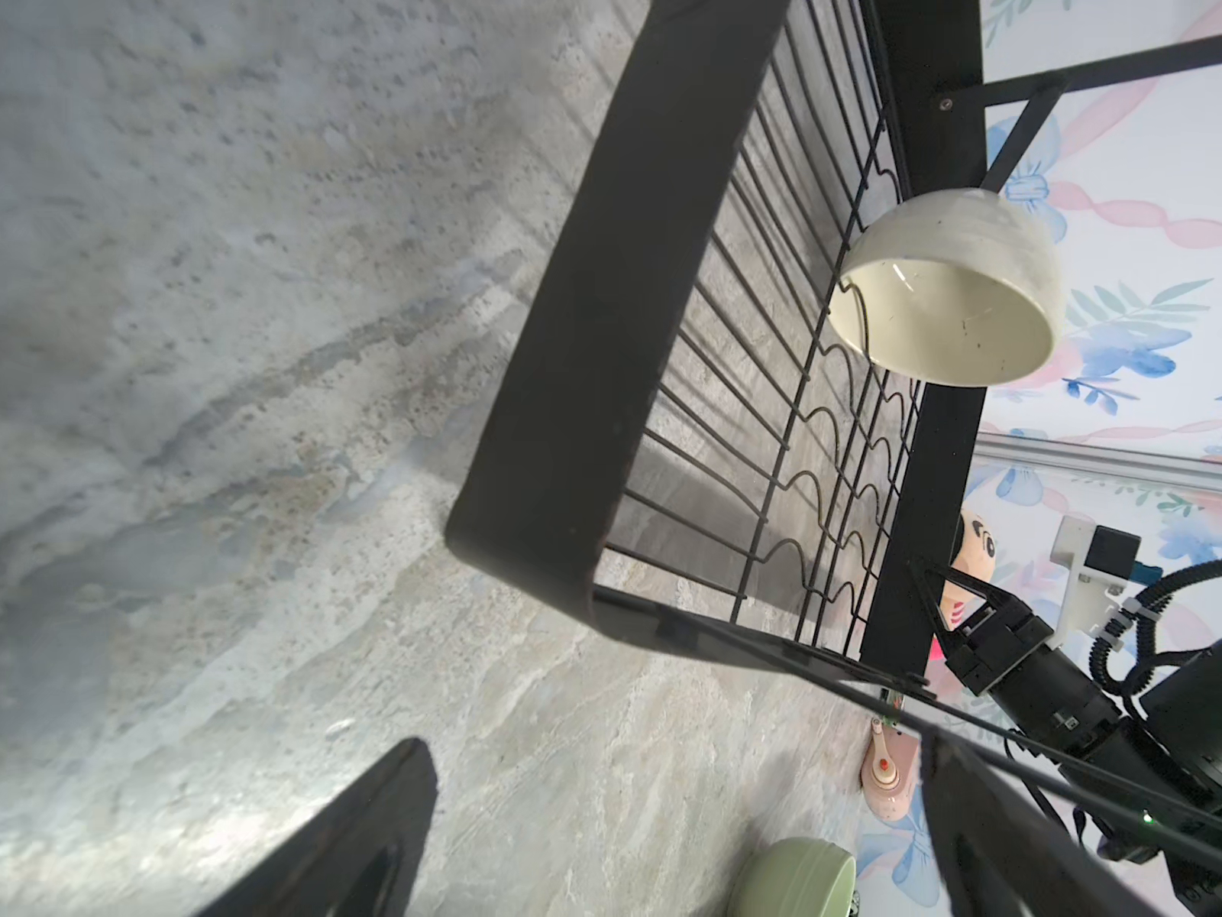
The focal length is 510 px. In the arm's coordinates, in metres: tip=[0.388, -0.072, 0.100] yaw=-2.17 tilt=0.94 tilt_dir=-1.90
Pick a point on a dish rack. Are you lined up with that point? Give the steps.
Dish rack: at (715, 485)
Where the gripper would land if it went straight down: (443, 611)
Gap right in the picture ≈ 0.134 m
Gap up in the picture ≈ 0.002 m
Picture right, in the arm's axes = (cos(yaw), sin(yaw)) = (cos(-2.17), sin(-2.17)) = (-0.564, -0.826)
Picture up, in the arm's axes = (-sin(yaw), cos(yaw)) = (0.826, -0.564)
Move = gap right × picture right + gap up × picture up = 0.134 × (-0.564, -0.826) + 0.002 × (0.826, -0.564) = (-0.074, -0.112) m
New position = tip + move = (0.388, -0.072) + (-0.074, -0.112) = (0.314, -0.184) m
Length of the move = √((-0.074)² + (-0.112)²) = 0.134 m
Lined up (within 0.02 m)? 0.134 ≥ 0.02, so no
